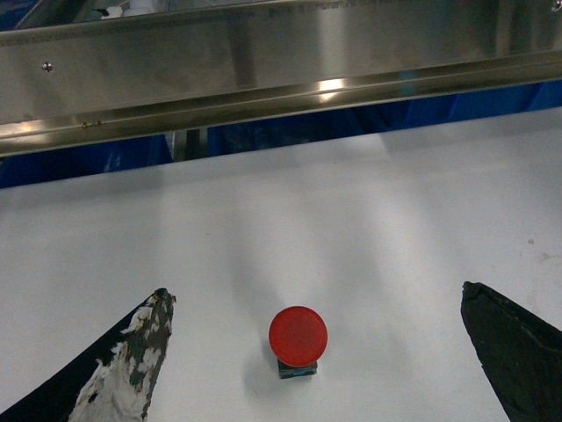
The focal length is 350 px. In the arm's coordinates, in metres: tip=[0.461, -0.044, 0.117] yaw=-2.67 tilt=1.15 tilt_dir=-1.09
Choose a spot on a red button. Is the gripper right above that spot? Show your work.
Red button: at (297, 337)
Going straight down, the gripper lands at: (313, 403)
Error right in the picture ≈ -0.010 m
Error up in the picture ≈ 0.030 m
Picture right, in the arm's axes = (cos(yaw), sin(yaw)) = (cos(-2.67), sin(-2.67)) = (-0.891, -0.454)
Picture up, in the arm's axes = (-sin(yaw), cos(yaw)) = (0.454, -0.891)
Move = error right · picture right + error up · picture up = -0.010 · (-0.891, -0.454) + 0.030 · (0.454, -0.891) = (0.023, -0.022) m
Target = tip + move = (0.461, -0.044) + (0.023, -0.022) = (0.484, -0.066) m
Length of the move = √(0.023² + (-0.022)²) = 0.032 m
Lined up (within 0.02 m)? 0.032 ≥ 0.02, so no
